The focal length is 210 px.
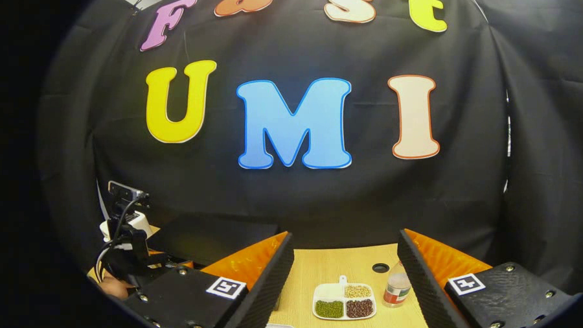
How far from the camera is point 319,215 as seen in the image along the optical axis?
632 mm

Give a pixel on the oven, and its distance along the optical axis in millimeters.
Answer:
[214, 236], 596 millimeters

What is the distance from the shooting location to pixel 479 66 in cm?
44.3

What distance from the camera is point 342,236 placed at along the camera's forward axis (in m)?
0.637

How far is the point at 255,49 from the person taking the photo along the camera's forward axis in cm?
56.3

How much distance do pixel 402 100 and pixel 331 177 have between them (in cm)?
34.7

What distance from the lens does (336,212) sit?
2.045 ft

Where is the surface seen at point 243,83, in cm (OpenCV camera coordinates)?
(-16.1, -27.2, 58.6)

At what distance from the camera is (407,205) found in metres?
0.586

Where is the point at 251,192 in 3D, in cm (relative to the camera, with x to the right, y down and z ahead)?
(-13.0, 10.0, 64.5)

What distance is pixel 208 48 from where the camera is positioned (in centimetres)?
57.2

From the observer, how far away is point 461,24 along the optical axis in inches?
16.96

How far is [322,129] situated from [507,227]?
0.841 metres

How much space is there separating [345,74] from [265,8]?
42.3cm

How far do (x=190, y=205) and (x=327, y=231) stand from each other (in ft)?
1.609

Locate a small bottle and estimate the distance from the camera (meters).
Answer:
[397, 286], 0.322 meters
